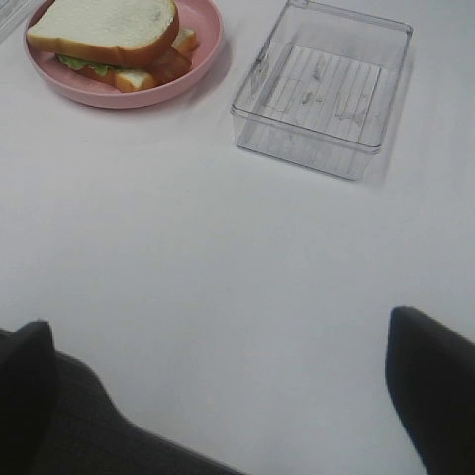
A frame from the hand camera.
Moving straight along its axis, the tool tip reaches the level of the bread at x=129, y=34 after 0.404 m.
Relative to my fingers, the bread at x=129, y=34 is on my left.
